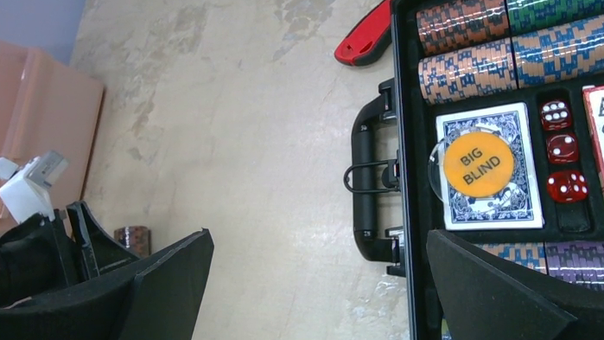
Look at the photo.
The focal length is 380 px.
[request] Report the distance the open black case near (404,60) lies ahead of the fingertips along the gripper's heading. I need it in centimetres.
[reply] 19.1 cm
[request] How far left or right should I steer the arm to line up with the open black case near (404,60) in centimetres?
[reply] Right by 7.1 cm
